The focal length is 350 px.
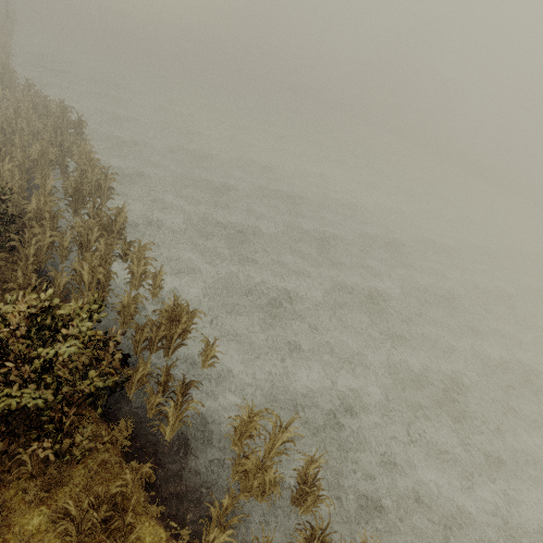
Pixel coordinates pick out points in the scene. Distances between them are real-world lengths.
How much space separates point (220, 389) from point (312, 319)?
5.07 m

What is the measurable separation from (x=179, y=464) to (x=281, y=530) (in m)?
2.65

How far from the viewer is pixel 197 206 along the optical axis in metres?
18.4

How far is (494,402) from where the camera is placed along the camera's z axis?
13.1 meters

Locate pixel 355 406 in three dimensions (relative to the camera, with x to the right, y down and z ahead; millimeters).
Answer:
(2640, 4222, 11008)

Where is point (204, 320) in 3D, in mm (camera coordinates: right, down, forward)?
(-2307, 1663, 12033)

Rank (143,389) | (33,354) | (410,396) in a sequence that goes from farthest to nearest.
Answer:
1. (410,396)
2. (143,389)
3. (33,354)

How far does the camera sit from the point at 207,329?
11756 mm

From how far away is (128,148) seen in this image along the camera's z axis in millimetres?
21917

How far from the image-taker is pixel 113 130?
23741mm

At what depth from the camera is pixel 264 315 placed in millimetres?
13174

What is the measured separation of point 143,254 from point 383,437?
364 inches

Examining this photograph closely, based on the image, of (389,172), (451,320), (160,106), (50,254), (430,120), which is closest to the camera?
(50,254)

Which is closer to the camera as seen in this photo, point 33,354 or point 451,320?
point 33,354

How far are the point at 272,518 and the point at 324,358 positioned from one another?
17.7 ft

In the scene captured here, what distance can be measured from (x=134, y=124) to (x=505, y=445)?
28491mm

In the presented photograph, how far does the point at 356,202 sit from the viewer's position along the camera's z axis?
1054 inches

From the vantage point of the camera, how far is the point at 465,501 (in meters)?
9.57

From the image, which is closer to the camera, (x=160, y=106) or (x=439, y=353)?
(x=439, y=353)

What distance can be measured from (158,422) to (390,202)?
88.5 feet

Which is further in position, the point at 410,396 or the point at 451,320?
the point at 451,320

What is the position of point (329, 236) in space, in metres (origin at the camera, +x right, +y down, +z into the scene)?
(3.37, -2.05, 20.19)

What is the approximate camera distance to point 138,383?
369 inches
